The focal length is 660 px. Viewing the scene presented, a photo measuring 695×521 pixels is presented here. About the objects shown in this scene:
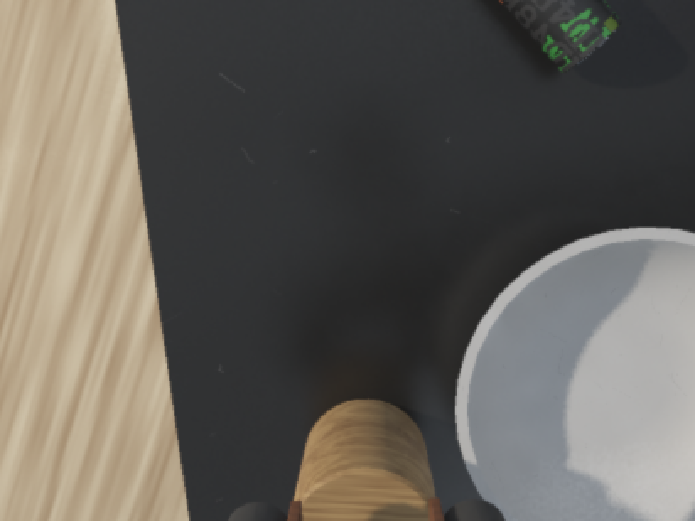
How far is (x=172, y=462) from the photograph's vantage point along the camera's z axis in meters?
0.204

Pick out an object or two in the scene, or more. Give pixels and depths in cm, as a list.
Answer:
- bowl [638,398]: 19.2 cm
- cylinder [365,494]: 15.2 cm

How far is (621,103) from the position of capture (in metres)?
0.184

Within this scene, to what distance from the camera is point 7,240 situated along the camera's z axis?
0.196 metres

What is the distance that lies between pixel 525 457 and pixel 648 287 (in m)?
0.060

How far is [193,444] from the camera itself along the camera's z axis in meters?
0.202

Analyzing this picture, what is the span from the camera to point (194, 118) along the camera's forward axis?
18.8cm

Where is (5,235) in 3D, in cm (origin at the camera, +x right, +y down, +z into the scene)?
(-10.0, -0.7, 19.5)

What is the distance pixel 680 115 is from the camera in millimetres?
184

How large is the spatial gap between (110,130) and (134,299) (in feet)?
0.161

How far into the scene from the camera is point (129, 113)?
0.189 m

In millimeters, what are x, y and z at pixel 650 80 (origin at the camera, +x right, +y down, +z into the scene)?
(84, -50, 183)

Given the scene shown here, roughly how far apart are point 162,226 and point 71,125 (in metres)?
0.038

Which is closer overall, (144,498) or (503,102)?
(503,102)

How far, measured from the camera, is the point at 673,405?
192 mm

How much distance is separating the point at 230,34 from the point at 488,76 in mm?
72
